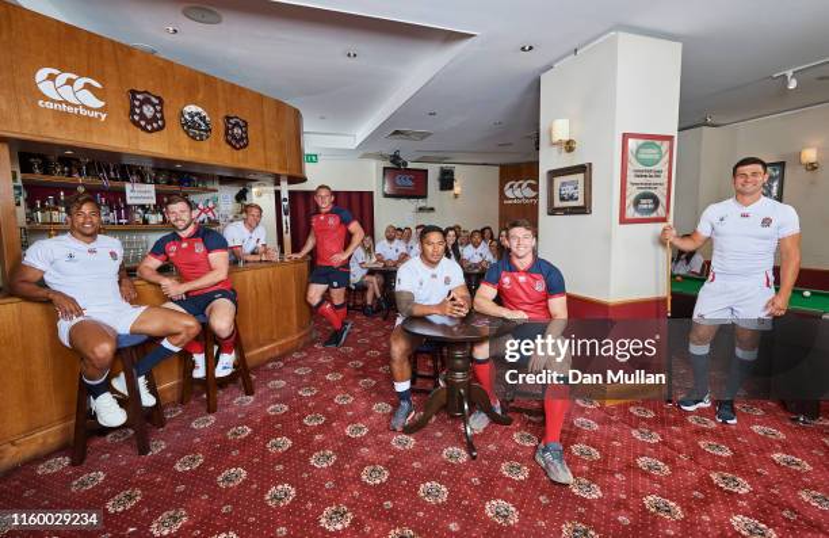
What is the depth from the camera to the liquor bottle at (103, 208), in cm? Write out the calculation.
Opposite edges: (99, 195), (106, 224)
True size across the line of sight ~ 32.8 cm
Apparent size = sqrt((106 - 99)**2 + (224 - 195)**2) = 30 px
Focal length ~ 380 px
Distance = focal length * true size / apparent size = 380 * 32.8 / 30 = 415.5 cm
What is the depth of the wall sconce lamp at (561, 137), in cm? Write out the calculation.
Opposite edges: (558, 118), (567, 153)
True size across the line of sight ~ 30.7 cm
Apparent size = sqrt((567 - 558)**2 + (153 - 118)**2) = 36 px
Distance = focal length * true size / apparent size = 380 * 30.7 / 36 = 324.1 cm
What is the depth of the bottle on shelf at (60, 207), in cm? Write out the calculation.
Opposite edges: (59, 190), (61, 224)
True size across the line of sight ~ 32.7 cm
Apparent size = sqrt((61 - 59)**2 + (224 - 190)**2) = 34 px
Distance = focal length * true size / apparent size = 380 * 32.7 / 34 = 365.5 cm
